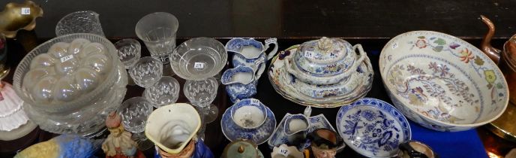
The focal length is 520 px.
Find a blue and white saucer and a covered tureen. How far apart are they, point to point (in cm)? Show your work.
Blue and white saucer: pixel (247, 133), depth ~ 130.6 cm
Covered tureen: pixel (330, 70), depth ~ 135.2 cm
Offset across the image ~ 26.4 cm
Depth offset = 135.2 - 130.6 = 4.6 cm
Straight-line distance = sqrt(offset across the image**2 + depth offset**2) = sqrt(26.4**2 + 4.6**2) = 26.8 cm
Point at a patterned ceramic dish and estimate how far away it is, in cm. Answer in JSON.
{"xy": [442, 80], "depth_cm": 149.6}
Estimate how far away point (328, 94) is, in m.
1.388
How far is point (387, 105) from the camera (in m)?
1.388
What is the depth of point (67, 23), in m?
1.576
